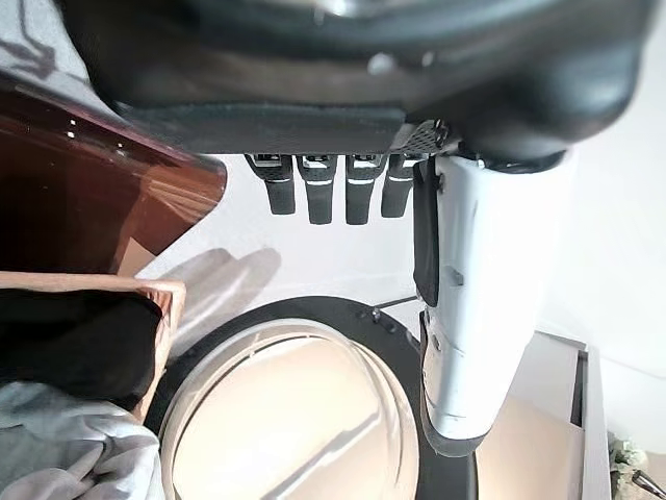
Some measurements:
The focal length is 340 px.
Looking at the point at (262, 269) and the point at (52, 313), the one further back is the point at (262, 269).
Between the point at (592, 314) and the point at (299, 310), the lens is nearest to the point at (299, 310).
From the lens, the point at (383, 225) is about one hundred sixteen centimetres away.
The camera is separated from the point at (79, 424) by twenty-two centimetres.
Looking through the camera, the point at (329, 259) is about one hundred one centimetres away.
